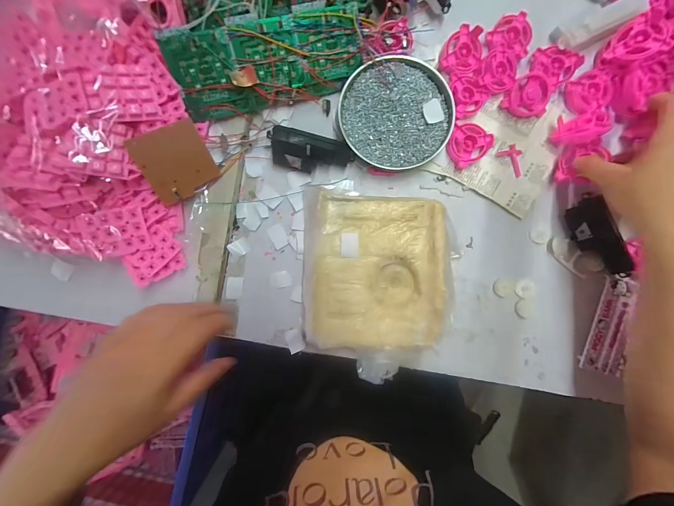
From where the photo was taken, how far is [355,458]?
0.26 m

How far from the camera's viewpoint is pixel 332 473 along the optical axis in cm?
24.2

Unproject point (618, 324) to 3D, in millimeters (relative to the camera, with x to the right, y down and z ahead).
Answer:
(336, 85, 342)

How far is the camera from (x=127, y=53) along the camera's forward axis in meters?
0.32

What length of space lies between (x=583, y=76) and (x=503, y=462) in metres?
0.92

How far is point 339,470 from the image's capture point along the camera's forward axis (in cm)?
24.4

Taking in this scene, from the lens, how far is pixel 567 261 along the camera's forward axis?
0.36 m

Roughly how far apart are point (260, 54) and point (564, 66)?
0.37 m

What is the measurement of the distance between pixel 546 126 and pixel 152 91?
1.539 ft

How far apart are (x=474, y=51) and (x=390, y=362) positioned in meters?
0.39

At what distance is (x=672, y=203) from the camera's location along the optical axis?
0.25 meters

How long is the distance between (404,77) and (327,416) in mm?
441

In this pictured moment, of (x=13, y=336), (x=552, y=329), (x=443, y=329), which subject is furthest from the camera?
(x=13, y=336)

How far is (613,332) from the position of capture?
1.130ft

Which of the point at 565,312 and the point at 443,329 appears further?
the point at 565,312

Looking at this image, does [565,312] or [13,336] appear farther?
[13,336]

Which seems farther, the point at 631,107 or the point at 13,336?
the point at 13,336

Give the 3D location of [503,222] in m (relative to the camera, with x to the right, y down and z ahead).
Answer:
(0.211, -0.038, 0.364)

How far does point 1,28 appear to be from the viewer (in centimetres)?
28.6

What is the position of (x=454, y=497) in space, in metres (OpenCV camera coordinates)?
(0.144, 0.299, 0.351)

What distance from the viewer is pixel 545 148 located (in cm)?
36.4

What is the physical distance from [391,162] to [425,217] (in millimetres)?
82

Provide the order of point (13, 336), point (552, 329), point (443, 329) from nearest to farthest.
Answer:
point (443, 329) < point (552, 329) < point (13, 336)
